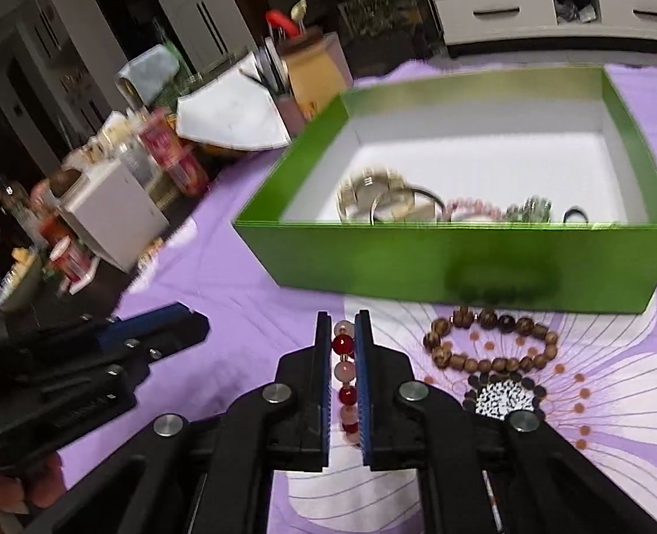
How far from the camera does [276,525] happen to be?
167mm

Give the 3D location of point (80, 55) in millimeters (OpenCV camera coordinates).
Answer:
(-2542, -2007, 2472)

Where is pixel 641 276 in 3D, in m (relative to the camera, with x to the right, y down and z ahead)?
(0.161, 0.010, 0.133)

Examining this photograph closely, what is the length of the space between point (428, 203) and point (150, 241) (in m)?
0.38

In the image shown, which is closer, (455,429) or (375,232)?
(455,429)

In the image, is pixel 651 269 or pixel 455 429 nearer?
pixel 455 429

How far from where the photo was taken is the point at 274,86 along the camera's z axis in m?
0.48

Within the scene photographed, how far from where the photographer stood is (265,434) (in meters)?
0.07

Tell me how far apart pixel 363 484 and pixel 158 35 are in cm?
452.3

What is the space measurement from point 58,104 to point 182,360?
15.602 ft

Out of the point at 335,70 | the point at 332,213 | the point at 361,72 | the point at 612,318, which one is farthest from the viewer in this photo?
the point at 361,72

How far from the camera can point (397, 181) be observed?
284 mm

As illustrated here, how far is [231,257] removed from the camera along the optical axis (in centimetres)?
35.1

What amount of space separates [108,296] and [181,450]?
1.435ft

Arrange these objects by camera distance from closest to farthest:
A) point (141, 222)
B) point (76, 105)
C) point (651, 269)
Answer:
1. point (651, 269)
2. point (141, 222)
3. point (76, 105)

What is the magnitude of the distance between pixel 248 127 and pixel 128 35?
3.86m

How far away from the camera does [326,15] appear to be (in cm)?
308.7

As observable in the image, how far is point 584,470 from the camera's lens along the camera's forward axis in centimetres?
4.6

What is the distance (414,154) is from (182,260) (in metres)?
0.28

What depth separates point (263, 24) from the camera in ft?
7.43

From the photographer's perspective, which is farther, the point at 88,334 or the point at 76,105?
the point at 76,105

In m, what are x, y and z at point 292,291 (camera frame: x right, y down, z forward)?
(-0.028, 0.020, 0.287)

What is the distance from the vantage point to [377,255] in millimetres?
207
